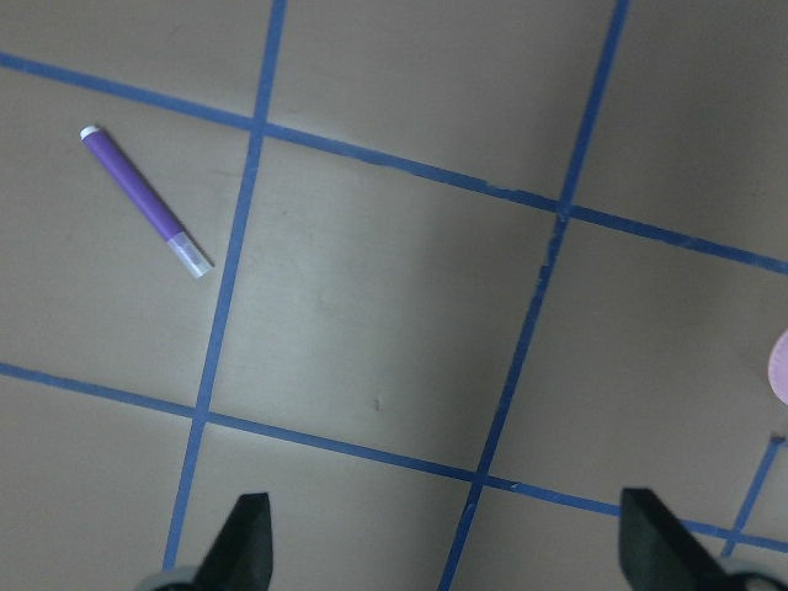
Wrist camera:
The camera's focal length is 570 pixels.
approach-axis distance from the gripper tips to the purple pen at (96, 138) (inches): 10.7
finger alignment to the purple pen at (96, 138) (inches; use signs: + is right and up): -9.2, +5.7
